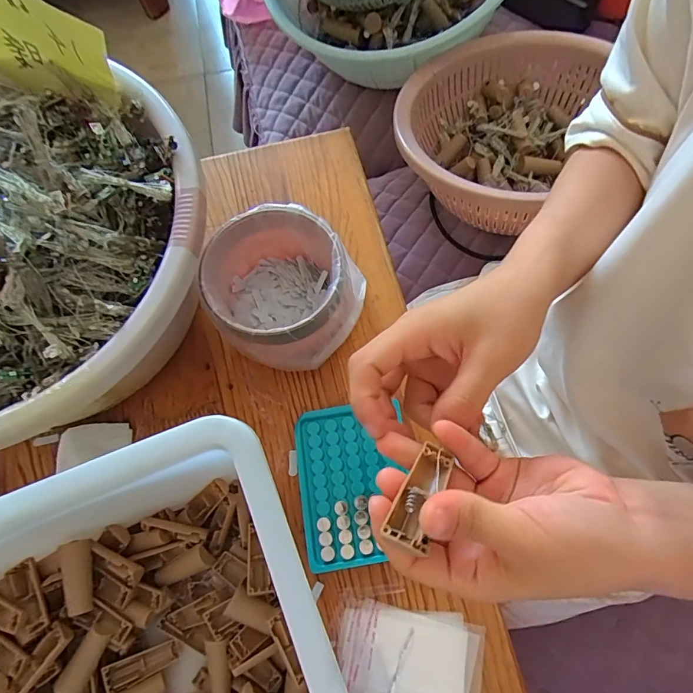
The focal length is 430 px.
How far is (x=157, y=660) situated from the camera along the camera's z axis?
31.9 cm

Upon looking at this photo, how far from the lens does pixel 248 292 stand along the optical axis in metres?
0.436

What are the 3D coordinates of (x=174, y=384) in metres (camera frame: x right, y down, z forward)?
(-0.160, 0.038, 0.415)

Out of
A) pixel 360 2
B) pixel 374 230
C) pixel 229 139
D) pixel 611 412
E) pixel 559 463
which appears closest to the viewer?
pixel 559 463

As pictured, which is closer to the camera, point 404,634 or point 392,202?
point 404,634

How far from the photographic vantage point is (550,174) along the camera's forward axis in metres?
0.539

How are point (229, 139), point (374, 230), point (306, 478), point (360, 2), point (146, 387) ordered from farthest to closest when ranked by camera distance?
point (229, 139) → point (360, 2) → point (374, 230) → point (146, 387) → point (306, 478)

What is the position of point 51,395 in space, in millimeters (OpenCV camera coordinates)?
(-185, 32, 284)

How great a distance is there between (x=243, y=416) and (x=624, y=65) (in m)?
0.386

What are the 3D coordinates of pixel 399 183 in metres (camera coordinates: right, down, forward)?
(0.075, -0.221, 0.608)

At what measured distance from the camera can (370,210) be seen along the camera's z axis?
0.471 meters

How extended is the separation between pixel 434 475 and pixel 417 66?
527 millimetres

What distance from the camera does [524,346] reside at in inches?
8.41

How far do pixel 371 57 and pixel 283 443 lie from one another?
1.462 feet

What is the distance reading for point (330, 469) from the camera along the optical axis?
37.1 centimetres

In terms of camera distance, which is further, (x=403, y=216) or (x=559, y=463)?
(x=403, y=216)

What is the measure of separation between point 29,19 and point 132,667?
48.5 centimetres

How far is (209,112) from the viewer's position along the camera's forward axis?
4.113ft

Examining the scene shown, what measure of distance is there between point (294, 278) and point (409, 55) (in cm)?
30.8

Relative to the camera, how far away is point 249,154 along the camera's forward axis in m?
0.503

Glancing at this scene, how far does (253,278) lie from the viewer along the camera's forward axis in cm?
43.7

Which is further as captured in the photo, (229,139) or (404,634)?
(229,139)

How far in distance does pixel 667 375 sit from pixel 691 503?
0.264 ft
